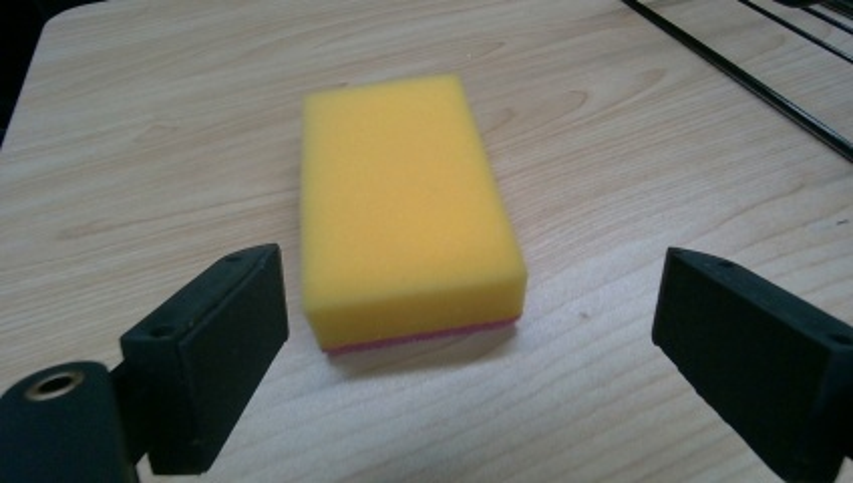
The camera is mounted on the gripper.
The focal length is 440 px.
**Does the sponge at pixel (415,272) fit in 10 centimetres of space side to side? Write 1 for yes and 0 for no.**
1

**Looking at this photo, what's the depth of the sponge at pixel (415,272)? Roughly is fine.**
roughly 5 inches

